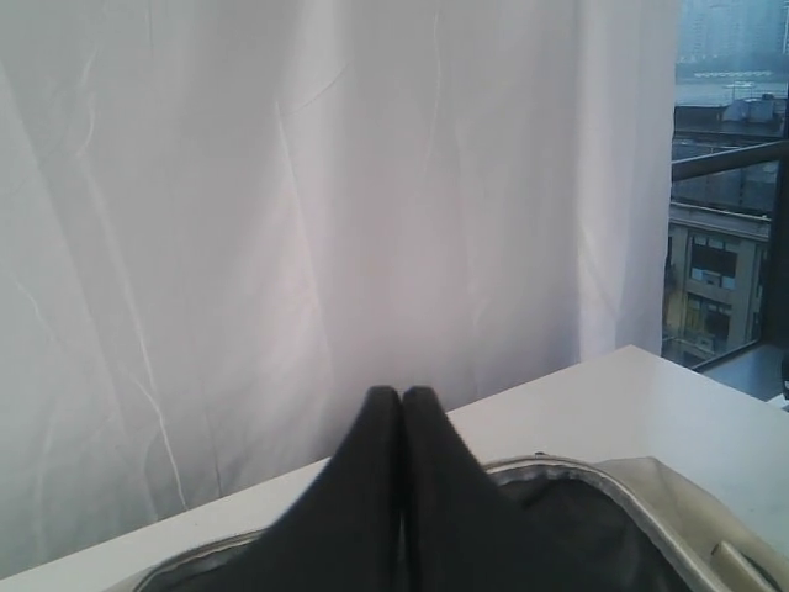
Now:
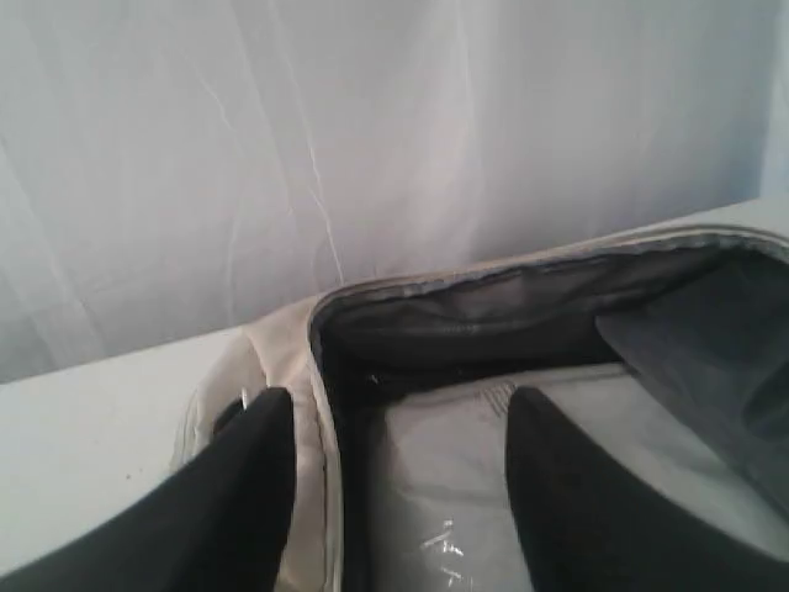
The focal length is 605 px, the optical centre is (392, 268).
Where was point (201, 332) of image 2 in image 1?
[1, 561]
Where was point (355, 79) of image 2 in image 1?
[193, 271]
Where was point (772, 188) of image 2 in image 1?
[588, 347]
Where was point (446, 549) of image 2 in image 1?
out of view
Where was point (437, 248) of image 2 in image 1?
[284, 432]
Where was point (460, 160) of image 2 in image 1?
[306, 343]
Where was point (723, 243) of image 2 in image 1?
[549, 473]
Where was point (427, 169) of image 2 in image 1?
[271, 354]
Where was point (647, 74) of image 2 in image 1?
[473, 257]
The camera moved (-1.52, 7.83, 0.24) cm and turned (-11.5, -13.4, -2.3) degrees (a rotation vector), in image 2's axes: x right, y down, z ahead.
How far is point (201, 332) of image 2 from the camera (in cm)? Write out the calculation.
Same point in image 1: (1, 561)
Lens distortion: small
Without the rotation = (1, 561) rotated by (11.5, 13.4, 2.3) degrees = (189, 390)
Parallax in y = 390 - 332 = 58 px
Pixels from centre = 390 - 268 = 122 px
Depth = (focal length · move down - pixels from centre · move ahead) / parallax = (605 · 7.83 - 122 · 0.24) / 58 = (4737.15 - 29.28) / 58 = 4707.87 / 58 = 81.2 cm
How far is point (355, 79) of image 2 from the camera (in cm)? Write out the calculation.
Same point in image 1: (193, 271)
Lens distortion: small
Without the rotation = (193, 271) rotated by (11.5, 13.4, 2.3) degrees = (342, 145)
Parallax in y = 145 - 79 = 66 px
Pixels from centre = 145 - 268 = -123 px
Depth = (focal length · move down - pixels from centre · move ahead) / parallax = (605 · 7.83 - (-123) · 0.24) / 66 = (4737.15 - (-29.52)) / 66 = 4766.67 / 66 = 72.2 cm
